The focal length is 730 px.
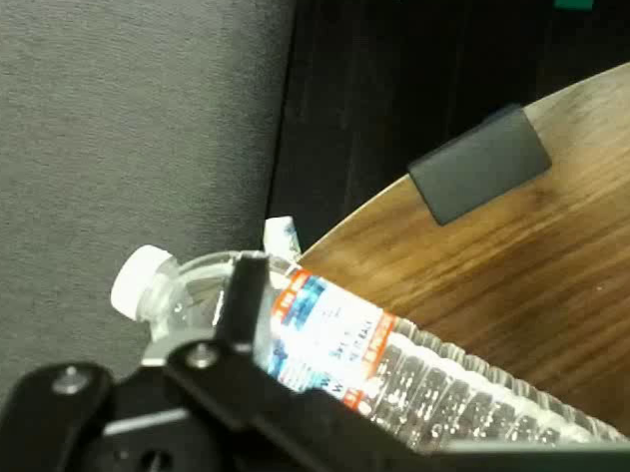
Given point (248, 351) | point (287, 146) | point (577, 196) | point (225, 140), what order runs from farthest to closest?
1. point (287, 146)
2. point (225, 140)
3. point (577, 196)
4. point (248, 351)

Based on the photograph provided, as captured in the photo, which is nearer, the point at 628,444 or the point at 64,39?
the point at 628,444

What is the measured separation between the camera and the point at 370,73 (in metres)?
1.268

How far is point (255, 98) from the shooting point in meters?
0.996

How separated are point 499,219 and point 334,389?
98 millimetres

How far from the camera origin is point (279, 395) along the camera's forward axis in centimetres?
10.1

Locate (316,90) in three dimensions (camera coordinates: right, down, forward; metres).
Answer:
(0.004, -0.261, 1.293)

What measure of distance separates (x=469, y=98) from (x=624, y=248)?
0.996m

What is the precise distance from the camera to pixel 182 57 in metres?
0.968

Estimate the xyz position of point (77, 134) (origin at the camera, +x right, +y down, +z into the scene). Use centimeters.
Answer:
(-32.6, -14.1, 100.9)

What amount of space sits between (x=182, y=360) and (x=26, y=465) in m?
0.028

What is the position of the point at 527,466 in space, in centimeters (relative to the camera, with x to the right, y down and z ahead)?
(2.7, 2.9, 9.5)

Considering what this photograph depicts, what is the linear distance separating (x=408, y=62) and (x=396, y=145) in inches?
5.71

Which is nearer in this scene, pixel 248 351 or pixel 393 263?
pixel 248 351

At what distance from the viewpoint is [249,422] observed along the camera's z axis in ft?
0.311

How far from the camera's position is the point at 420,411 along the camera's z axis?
0.256 metres

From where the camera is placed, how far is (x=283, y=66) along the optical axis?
3.449 feet

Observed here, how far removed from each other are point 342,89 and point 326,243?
3.329 feet

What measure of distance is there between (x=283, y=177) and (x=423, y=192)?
3.431ft

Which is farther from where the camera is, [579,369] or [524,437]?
[579,369]

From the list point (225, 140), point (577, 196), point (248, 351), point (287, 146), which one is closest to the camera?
point (248, 351)

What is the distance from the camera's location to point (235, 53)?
966mm

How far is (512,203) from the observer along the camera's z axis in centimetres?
28.7
